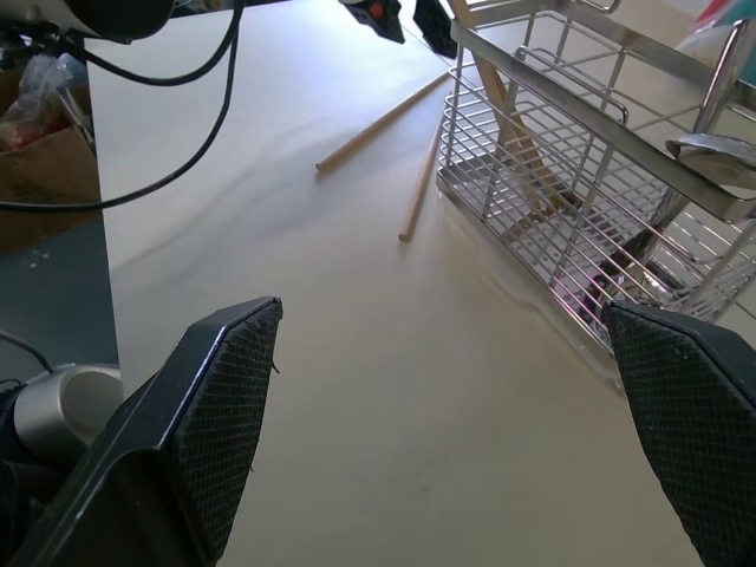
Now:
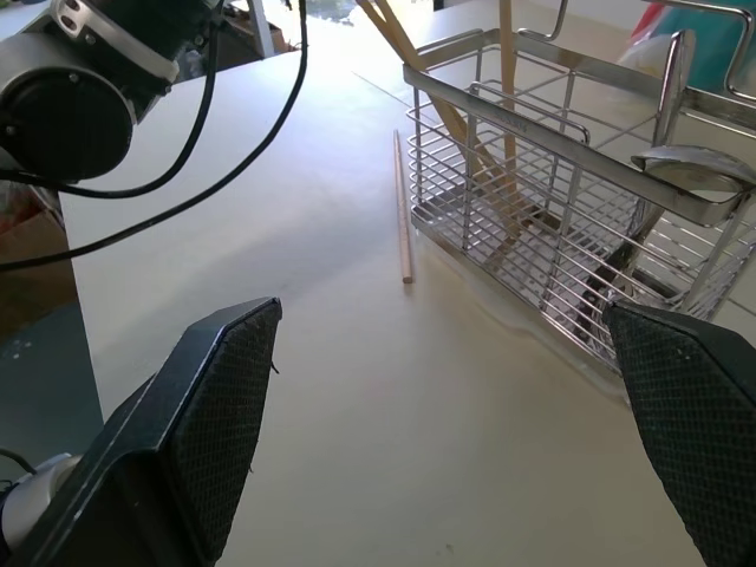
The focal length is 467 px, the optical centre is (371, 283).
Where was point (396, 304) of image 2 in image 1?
[409, 261]
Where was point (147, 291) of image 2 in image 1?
[169, 215]
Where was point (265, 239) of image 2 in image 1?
[289, 180]
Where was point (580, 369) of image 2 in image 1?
[578, 348]
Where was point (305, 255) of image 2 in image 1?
[327, 202]
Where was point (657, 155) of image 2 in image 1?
[693, 142]
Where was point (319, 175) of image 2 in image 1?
[351, 124]
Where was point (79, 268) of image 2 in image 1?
[106, 185]
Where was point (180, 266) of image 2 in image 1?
[204, 195]
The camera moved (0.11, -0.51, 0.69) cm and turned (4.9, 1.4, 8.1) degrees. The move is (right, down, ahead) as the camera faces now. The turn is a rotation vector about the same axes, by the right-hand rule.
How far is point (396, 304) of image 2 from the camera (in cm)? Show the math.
Match in image 1: (409, 261)
Lens distortion: small
Corrected for the turn = (409, 261) rotated by (-4.9, -1.4, -8.1) degrees = (397, 297)
Shift in y = 297 − 304 = -7 px, too small to triangulate
Depth by eye ≈ 34.5 cm
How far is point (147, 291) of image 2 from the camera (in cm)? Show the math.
Match in image 1: (169, 215)
Lens distortion: small
Corrected for the turn = (169, 215) rotated by (-4.9, -1.4, -8.1) degrees = (152, 285)
Shift in y = 285 − 291 = -6 px, too small to triangulate
Depth by eye ≈ 37.8 cm
